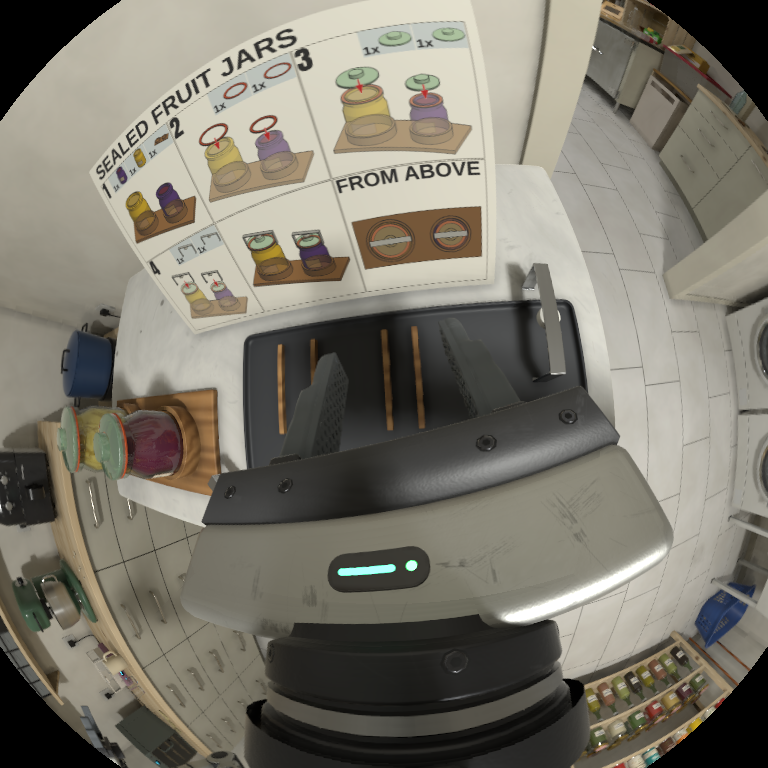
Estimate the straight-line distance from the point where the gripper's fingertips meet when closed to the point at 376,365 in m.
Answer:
0.146

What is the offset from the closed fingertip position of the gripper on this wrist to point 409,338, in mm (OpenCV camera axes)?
(23, -31, 141)

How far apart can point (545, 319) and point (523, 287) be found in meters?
0.076

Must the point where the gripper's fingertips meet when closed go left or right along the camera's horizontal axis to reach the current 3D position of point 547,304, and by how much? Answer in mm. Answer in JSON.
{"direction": "right", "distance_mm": 147}

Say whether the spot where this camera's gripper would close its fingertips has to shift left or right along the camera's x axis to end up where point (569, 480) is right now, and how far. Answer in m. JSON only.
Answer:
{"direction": "right", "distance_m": 0.031}

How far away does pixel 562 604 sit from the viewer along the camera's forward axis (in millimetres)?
27

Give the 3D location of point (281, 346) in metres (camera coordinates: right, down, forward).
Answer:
(-0.121, -0.044, 0.314)

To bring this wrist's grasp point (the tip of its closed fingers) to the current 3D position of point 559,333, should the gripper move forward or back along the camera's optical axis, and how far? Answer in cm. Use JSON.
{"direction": "forward", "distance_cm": 6.4}

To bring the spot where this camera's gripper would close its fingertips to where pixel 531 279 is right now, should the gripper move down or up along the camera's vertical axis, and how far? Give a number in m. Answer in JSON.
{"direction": "up", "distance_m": 0.094}

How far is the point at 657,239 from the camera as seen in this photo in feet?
3.058

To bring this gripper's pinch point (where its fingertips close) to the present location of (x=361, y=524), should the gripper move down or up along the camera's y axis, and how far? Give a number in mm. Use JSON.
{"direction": "down", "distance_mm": 46}

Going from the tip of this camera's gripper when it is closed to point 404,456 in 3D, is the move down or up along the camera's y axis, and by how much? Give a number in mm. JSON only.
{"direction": "down", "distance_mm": 34}

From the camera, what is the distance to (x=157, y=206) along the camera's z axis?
0.627 feet

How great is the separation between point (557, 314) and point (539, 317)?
1.8 centimetres

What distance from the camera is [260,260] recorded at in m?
0.265

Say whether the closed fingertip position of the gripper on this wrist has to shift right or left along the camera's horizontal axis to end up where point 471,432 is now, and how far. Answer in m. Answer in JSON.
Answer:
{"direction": "right", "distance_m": 0.016}

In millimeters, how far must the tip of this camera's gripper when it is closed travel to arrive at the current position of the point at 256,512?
110

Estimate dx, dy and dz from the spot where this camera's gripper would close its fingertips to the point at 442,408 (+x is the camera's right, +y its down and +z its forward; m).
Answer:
(0.056, 0.042, 0.127)

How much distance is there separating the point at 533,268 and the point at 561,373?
0.109 meters

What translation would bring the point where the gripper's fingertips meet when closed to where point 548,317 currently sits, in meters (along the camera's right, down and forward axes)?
(0.145, -0.043, 0.068)
